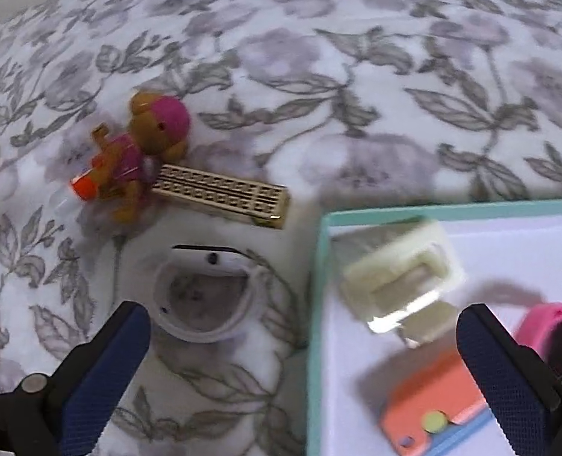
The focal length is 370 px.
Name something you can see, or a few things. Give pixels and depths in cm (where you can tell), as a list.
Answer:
- pink watch (556, 329)
- cream plug (399, 269): 15.4 cm
- cream perforated bar (223, 194): 20.0 cm
- white ring-shaped watch (205, 292)
- teal-rimmed tray (320, 316): 15.6 cm
- orange case (432, 413): 13.5 cm

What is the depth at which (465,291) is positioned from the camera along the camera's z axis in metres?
0.170

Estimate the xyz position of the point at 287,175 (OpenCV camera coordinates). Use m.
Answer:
(0.004, -0.030, 0.212)

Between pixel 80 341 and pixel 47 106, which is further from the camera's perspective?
pixel 47 106

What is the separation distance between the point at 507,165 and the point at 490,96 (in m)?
0.056

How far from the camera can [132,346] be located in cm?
9.4

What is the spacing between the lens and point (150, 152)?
0.690ft

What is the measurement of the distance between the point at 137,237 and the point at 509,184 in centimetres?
22.6

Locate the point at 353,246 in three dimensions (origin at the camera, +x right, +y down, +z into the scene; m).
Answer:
(0.032, 0.008, 0.162)

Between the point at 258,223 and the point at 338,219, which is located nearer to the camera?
the point at 338,219

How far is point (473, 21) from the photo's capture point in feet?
0.789

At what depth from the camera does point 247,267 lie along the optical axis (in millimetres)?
172

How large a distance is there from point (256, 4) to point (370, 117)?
162mm

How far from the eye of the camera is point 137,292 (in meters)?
0.200

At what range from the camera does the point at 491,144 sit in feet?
0.657

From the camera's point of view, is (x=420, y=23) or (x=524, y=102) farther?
(x=420, y=23)

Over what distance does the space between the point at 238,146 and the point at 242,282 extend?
0.084 m

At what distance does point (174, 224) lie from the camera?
21.3cm
